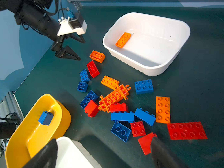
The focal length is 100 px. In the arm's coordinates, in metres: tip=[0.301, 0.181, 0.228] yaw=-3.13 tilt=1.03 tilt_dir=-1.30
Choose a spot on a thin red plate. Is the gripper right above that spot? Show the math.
Thin red plate: at (186, 130)
Going straight down, the gripper lands at: (133, 143)
Offset right in the image ≈ 0.119 m
Offset up in the image ≈ 0.023 m
Image right, in the arm's axes = (cos(yaw), sin(yaw)) = (cos(-3.13), sin(-3.13)) = (-1.000, -0.012)
Image up, in the arm's axes = (-sin(yaw), cos(yaw)) = (0.012, -1.000)
Move = offset right * image right + offset up * image up = 0.119 * (-1.000, -0.012) + 0.023 * (0.012, -1.000) = (-0.119, -0.024) m
Target = tip + move = (0.301, 0.181) + (-0.119, -0.024) = (0.182, 0.157) m
Distance to move = sqrt((-0.119)^2 + (-0.024)^2) = 0.121 m
Lined up (within 0.02 m)? 0.121 >= 0.02, so no
